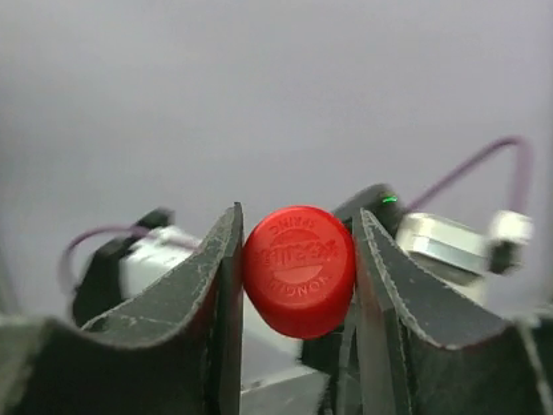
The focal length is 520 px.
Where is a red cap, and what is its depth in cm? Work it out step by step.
Pixel: (299, 268)
Opposite edges: (299, 206), (299, 337)
Apparent span = 337 - 206 = 131 px
Real span ≈ 3.2 cm
Depth = focal length · real span / apparent span = 520 · 3.2 / 131 = 12.7 cm
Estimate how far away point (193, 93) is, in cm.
80.1
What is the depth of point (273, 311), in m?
0.080
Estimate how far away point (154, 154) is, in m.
0.816
